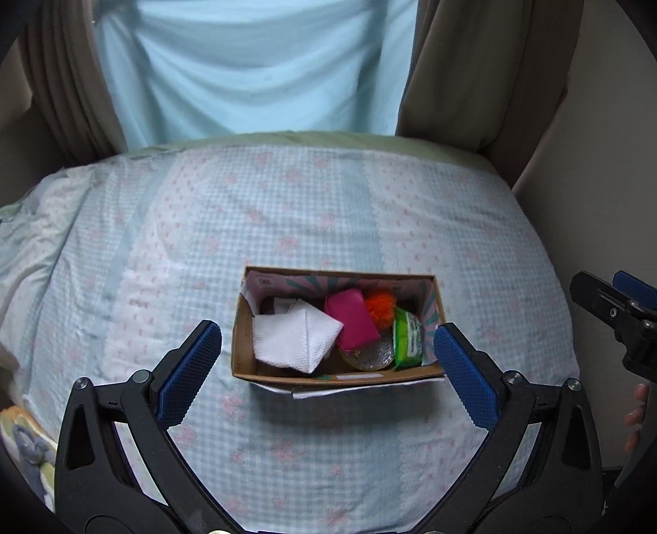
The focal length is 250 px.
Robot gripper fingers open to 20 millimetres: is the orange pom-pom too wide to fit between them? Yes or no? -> Yes
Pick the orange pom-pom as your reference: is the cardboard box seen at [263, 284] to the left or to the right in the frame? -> Left
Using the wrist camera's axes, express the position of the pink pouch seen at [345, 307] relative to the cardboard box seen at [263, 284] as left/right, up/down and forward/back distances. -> 135 millimetres to the right / 32 millimetres down / 21 millimetres back
